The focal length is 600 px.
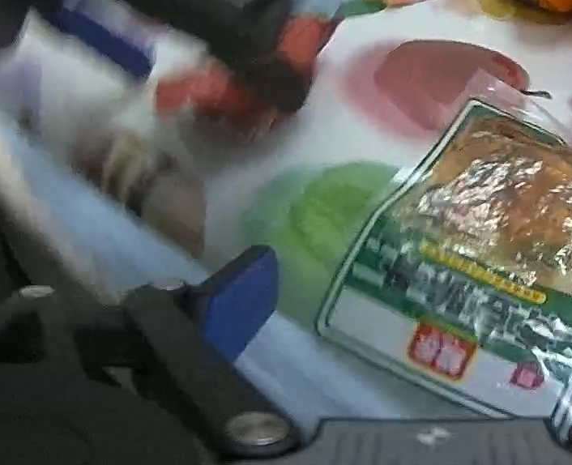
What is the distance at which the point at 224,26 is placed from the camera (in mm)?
153

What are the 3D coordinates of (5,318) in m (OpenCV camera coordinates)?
(-0.045, 0.015, 0.087)

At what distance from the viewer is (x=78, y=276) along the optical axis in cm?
26.6

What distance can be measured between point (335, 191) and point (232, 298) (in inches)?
6.17

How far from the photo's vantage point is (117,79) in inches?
12.37

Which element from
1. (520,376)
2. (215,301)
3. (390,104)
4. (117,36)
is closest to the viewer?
(215,301)

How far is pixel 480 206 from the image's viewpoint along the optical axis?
0.230 metres

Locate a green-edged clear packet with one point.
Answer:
[492, 243]

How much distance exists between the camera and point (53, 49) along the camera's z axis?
1.082 ft

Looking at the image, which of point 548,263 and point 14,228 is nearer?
point 548,263

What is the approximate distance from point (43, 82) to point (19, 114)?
23 mm

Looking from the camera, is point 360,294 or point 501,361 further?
point 360,294

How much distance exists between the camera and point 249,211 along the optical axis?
26.2cm

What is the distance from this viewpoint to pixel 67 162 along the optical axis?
0.970 ft

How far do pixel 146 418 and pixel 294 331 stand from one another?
0.167m

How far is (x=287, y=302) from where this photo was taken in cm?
23.5

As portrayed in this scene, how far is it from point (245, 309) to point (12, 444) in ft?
0.204

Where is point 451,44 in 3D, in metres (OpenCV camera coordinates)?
(0.096, -0.110, 0.330)
